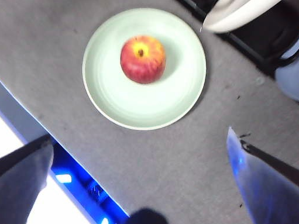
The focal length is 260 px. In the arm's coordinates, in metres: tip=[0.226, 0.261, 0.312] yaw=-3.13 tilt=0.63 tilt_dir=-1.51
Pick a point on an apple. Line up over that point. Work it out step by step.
Apple: at (143, 58)
Spot straight below the gripper: (146, 154)
Gap right in the image ≈ -0.004 m
Gap up in the image ≈ 0.134 m
Image right, in the arm's axes = (cos(yaw), sin(yaw)) = (cos(-3.13), sin(-3.13)) = (-1.000, -0.012)
Image up, in the arm's axes = (-sin(yaw), cos(yaw)) = (0.012, -1.000)
Move = gap right × image right + gap up × image up = -0.004 × (-1.000, -0.012) + 0.134 × (0.012, -1.000) = (0.006, -0.134) m
Goal = tip + move = (0.226, 0.261) + (0.006, -0.134) = (0.232, 0.127) m
Distance to move = √(0.006² + (-0.134)²) = 0.134 m
Lined up before the move (within 0.02 m)? 0.134 ≥ 0.02, so no
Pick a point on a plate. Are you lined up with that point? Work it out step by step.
Plate: at (178, 92)
Spot straight below the gripper: (146, 154)
Gap right in the image ≈ 0.053 m
Gap up in the image ≈ 0.099 m
Image right, in the arm's axes = (cos(yaw), sin(yaw)) = (cos(-3.13), sin(-3.13)) = (-1.000, -0.012)
Image up, in the arm's axes = (-sin(yaw), cos(yaw)) = (0.012, -1.000)
Move = gap right × image right + gap up × image up = 0.053 × (-1.000, -0.012) + 0.099 × (0.012, -1.000) = (-0.052, -0.100) m
Goal = tip + move = (0.226, 0.261) + (-0.052, -0.100) = (0.174, 0.161) m
Distance to move = √((-0.052)² + (-0.100)²) = 0.113 m
Lined up (within 0.02 m)? 0.113 ≥ 0.02, so no
